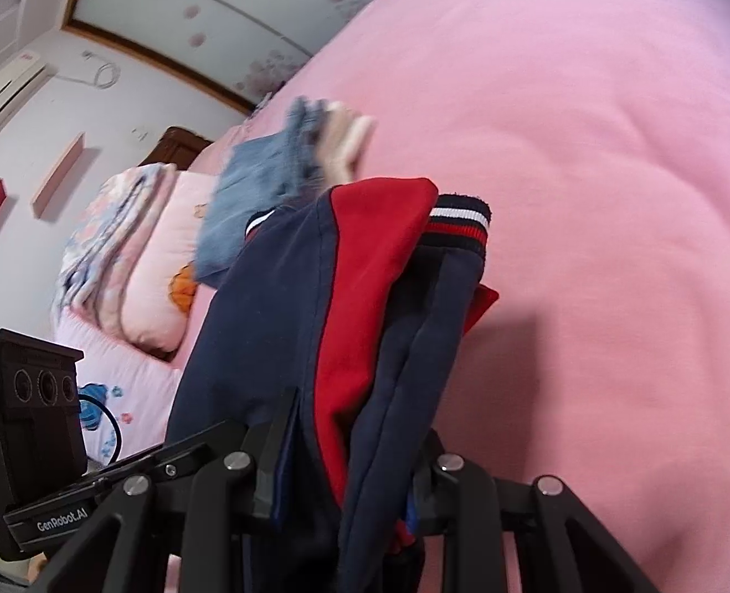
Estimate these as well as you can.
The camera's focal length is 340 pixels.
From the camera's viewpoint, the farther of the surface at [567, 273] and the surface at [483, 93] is the surface at [483, 93].
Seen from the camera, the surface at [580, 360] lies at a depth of 16.2 centimetres.
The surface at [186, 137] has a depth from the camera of 163.2 centimetres.
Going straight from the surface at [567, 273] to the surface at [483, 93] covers 24.2 centimetres.
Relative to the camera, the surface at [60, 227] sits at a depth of 113.6 centimetres.
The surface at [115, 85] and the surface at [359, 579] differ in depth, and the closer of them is the surface at [359, 579].
